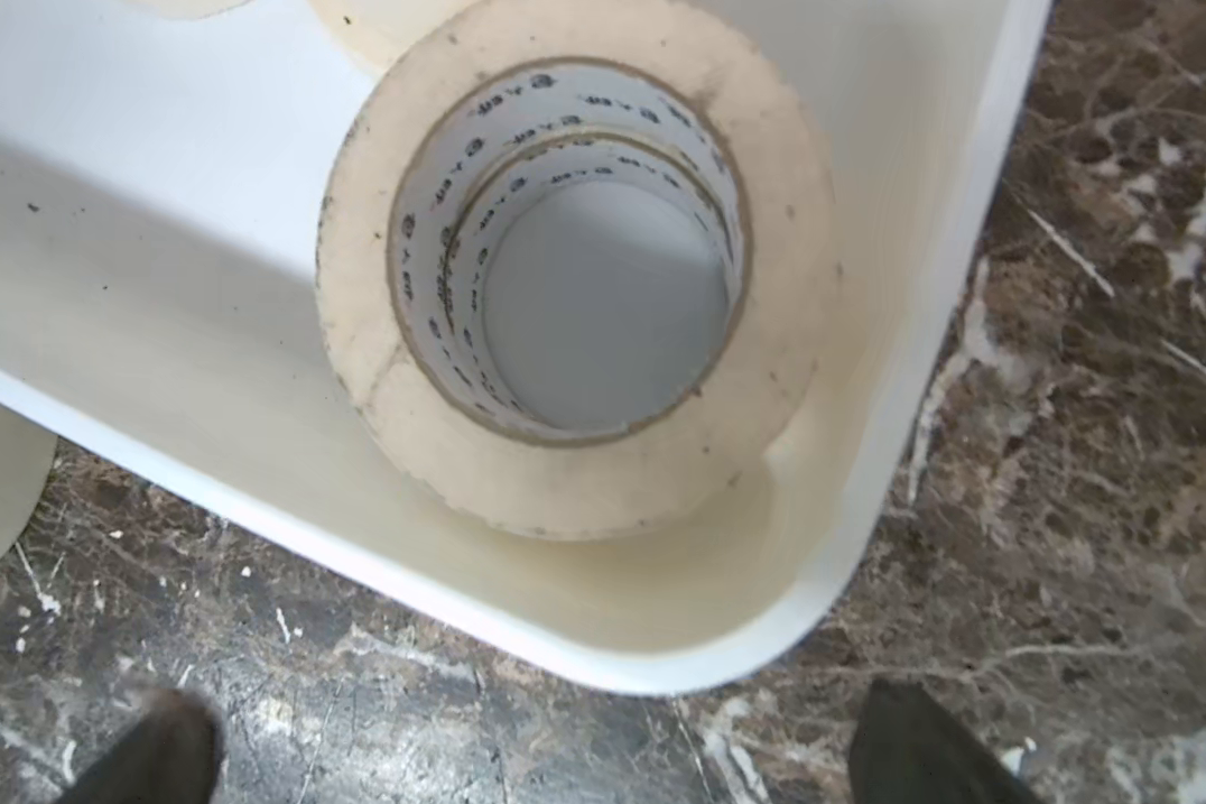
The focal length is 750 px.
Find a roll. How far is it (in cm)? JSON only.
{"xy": [585, 81], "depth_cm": 17.6}
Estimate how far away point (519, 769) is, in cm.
22.9
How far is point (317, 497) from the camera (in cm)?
17.6
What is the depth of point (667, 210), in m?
0.238
